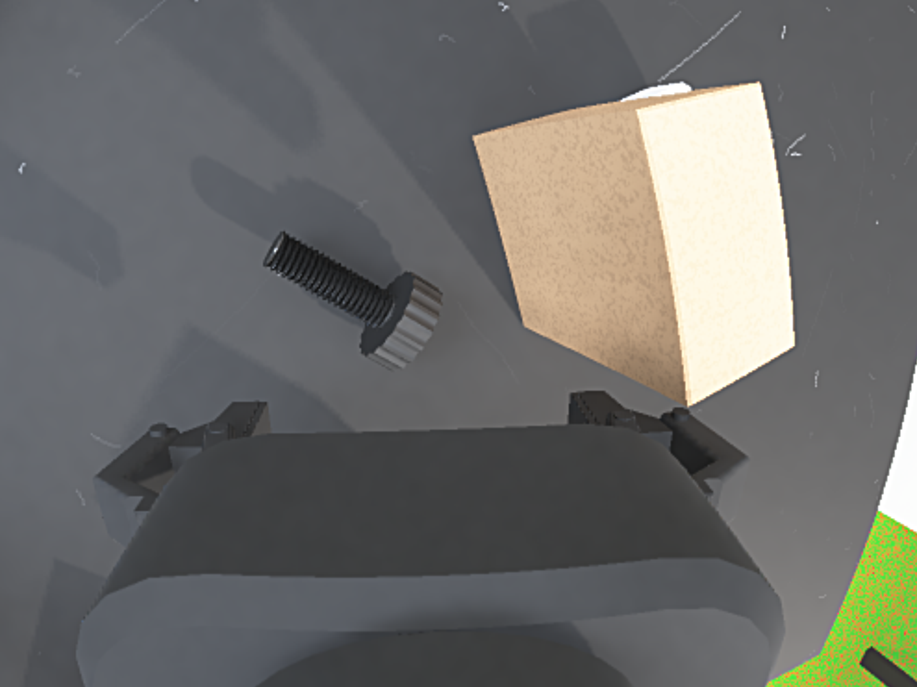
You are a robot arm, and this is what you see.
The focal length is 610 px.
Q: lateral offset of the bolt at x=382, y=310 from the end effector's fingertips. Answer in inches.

Estimate: 0.4 in left.

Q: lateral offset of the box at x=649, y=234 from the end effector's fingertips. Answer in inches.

Estimate: 1.9 in right.

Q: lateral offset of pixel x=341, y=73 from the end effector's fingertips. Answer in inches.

Estimate: 0.9 in left.

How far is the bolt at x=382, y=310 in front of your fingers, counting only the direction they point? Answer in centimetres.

Roughly 2.8 cm.

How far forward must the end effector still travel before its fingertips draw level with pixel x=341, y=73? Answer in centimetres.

4.8 cm.

